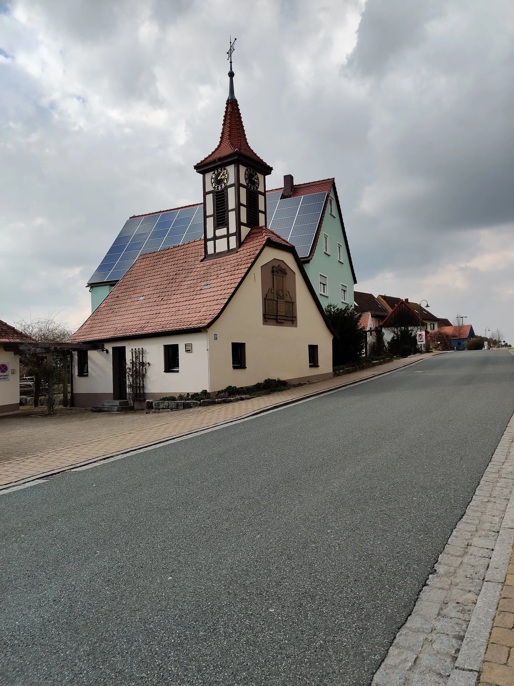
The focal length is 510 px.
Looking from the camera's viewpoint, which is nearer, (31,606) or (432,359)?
(31,606)

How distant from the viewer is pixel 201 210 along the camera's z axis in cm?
3425

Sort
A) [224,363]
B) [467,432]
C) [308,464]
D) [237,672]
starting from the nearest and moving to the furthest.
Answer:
[237,672] < [308,464] < [467,432] < [224,363]

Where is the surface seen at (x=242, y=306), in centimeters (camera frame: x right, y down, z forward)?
(-56, -136, 1905)

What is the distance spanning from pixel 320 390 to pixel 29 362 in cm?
1170

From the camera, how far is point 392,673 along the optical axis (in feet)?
8.84

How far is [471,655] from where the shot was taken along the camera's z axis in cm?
278

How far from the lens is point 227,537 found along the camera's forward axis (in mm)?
4645

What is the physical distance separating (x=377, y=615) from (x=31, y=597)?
8.08 ft

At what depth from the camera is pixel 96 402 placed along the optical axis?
2122 cm

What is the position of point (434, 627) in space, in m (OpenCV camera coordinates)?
(1.08, 1.74, 3.10)

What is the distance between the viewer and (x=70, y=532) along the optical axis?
5.06m

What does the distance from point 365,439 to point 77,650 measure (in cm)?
655

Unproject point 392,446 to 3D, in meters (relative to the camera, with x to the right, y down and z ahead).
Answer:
(2.17, 1.66, 8.13)

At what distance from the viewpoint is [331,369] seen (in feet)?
82.8

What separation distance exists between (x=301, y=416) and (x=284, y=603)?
30.1 feet

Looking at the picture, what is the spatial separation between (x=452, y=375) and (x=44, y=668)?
20893mm

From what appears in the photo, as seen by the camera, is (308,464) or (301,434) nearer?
(308,464)

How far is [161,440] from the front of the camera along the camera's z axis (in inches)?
416

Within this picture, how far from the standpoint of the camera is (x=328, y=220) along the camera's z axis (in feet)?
104

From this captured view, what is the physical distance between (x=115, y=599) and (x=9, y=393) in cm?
1738

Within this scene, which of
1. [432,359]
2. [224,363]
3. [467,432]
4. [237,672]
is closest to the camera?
[237,672]

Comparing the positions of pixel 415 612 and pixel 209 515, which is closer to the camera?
pixel 415 612
